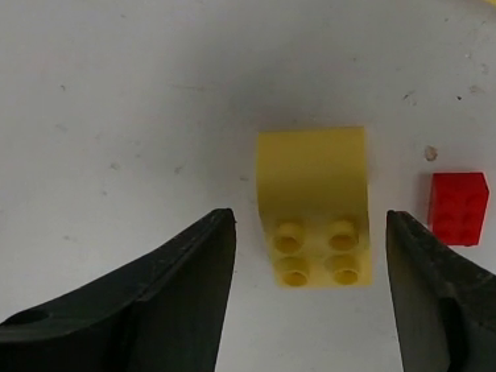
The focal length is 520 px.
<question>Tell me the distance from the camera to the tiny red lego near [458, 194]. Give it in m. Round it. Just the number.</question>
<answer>0.16</answer>
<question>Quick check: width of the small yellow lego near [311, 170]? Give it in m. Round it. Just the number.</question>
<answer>0.03</answer>
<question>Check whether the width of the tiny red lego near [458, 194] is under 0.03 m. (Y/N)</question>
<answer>Y</answer>
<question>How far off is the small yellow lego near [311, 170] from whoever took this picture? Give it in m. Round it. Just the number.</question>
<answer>0.14</answer>
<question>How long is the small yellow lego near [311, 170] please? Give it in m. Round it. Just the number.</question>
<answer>0.05</answer>
